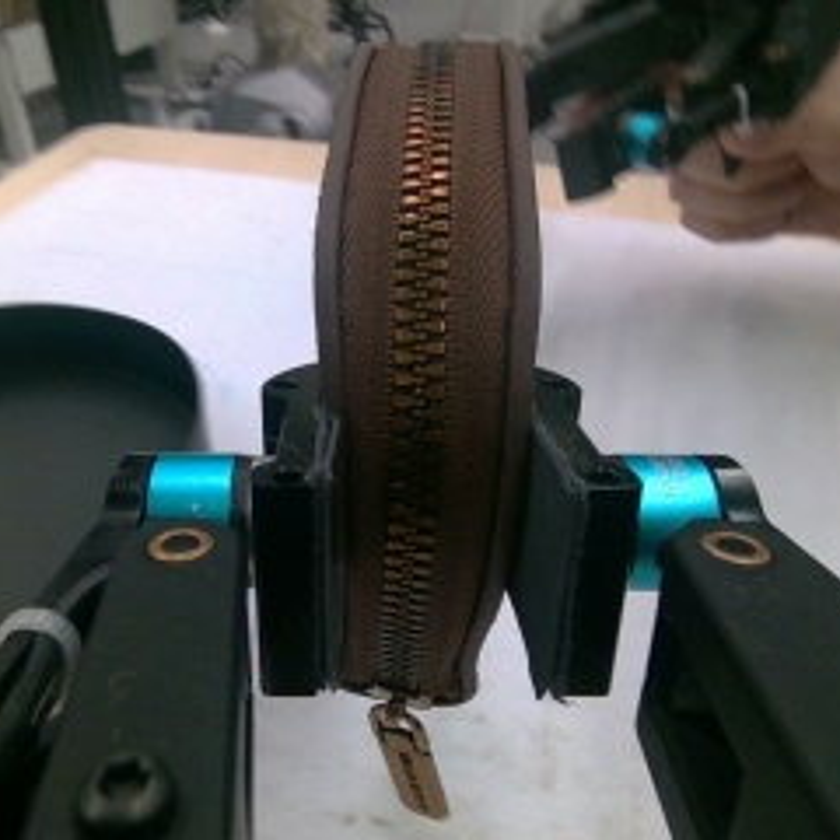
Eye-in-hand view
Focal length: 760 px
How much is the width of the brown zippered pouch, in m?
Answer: 0.024 meters
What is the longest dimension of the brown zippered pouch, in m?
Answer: 0.088 meters
